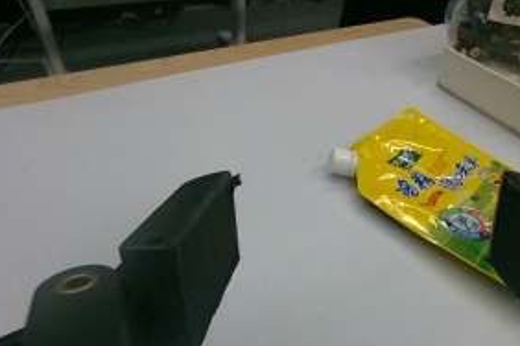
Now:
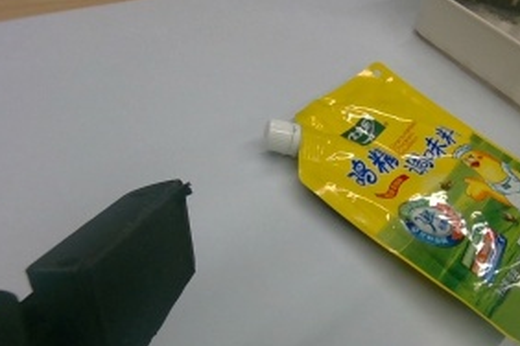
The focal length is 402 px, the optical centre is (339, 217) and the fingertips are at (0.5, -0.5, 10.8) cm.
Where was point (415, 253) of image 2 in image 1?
[455, 244]
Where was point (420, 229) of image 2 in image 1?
[457, 228]
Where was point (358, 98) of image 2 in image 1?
[398, 134]
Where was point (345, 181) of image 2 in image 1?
[394, 194]
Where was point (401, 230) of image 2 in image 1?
[442, 228]
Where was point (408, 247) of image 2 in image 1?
[449, 240]
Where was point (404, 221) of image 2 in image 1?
[444, 222]
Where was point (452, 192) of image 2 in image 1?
[480, 202]
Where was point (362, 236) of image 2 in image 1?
[411, 234]
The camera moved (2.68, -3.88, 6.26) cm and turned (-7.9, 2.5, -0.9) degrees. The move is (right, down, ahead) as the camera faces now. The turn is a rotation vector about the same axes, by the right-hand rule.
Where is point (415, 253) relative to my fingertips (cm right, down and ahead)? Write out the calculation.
In image 1: (455, 244)
Lens distortion: small
Corrected for the turn = (455, 244) rotated by (7.9, -2.5, 0.9) degrees = (436, 190)
Parallax in y = 190 - 253 = -63 px
Pixels from centre = 190 - 217 = -27 px
Depth = (focal length · move down - pixels from centre · move ahead) / parallax = (402 · (-3.88) - (-27) · 6.26) / (-63) = (-1559.76 - (-169.02)) / (-63) = -1390.74 / (-63) = 22.1 cm
Right of the camera = (x - centre x) · depth / focal length = (415 - 339) · 22.1 / 402 = 4.2 cm
Down from the camera = (y - centre y) · depth / focal length = (253 - 217) · 22.1 / 402 = 2.0 cm
From the fingertips = (right, down, depth) - fingertips = (4.2, 2.0, 22.1) - (0.5, -0.5, 10.8) = (3.7, 2.5, 11.3) cm
Is that point where the fingertips would close? no
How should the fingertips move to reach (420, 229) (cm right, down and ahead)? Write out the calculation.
In image 1: (457, 228)
Lens distortion: small
Corrected for the turn = (457, 228) rotated by (7.9, -2.5, 0.9) degrees = (439, 174)
Parallax in y = 174 - 229 = -55 px
Pixels from centre = 174 - 217 = -43 px
Depth = (focal length · move down - pixels from centre · move ahead) / parallax = (402 · (-3.88) - (-43) · 6.26) / (-55) = (-1559.76 - (-269.18)) / (-55) = -1290.58 / (-55) = 23.5 cm
Right of the camera = (x - centre x) · depth / focal length = (420 - 339) · 23.5 / 402 = 4.7 cm
Down from the camera = (y - centre y) · depth / focal length = (229 - 217) · 23.5 / 402 = 0.7 cm
From the fingertips = (right, down, depth) - fingertips = (4.7, 0.7, 23.5) - (0.5, -0.5, 10.8) = (4.2, 1.2, 12.7) cm
Is that point where the fingertips would close? no
